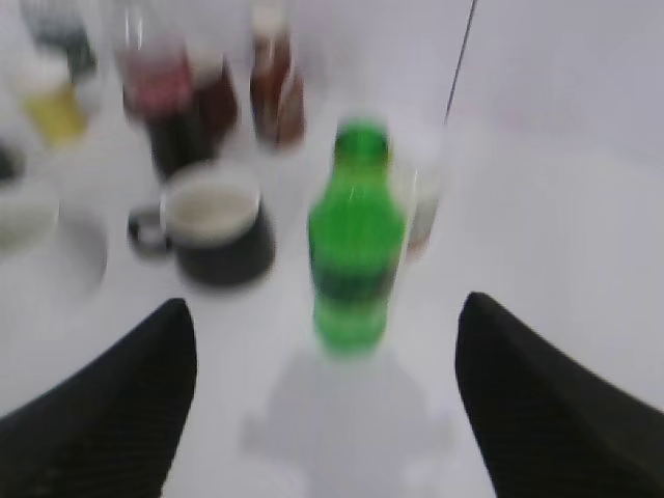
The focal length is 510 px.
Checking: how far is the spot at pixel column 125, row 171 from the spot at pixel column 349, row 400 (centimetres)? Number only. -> 32.3
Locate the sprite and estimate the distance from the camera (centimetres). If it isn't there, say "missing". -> column 355, row 244, 26.9 centimeters
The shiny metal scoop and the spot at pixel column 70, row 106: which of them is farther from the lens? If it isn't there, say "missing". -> missing
